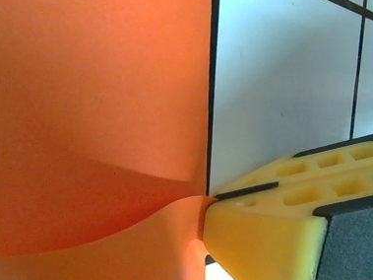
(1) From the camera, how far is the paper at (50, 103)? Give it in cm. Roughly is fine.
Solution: About 9 cm.
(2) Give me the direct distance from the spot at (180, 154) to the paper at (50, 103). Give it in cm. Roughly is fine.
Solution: About 4 cm.
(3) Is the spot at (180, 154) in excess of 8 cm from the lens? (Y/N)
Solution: Y.
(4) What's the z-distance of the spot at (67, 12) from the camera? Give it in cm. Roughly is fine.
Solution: About 9 cm.
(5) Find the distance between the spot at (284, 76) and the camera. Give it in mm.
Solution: About 149 mm.
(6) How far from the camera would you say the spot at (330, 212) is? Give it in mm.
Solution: About 90 mm.
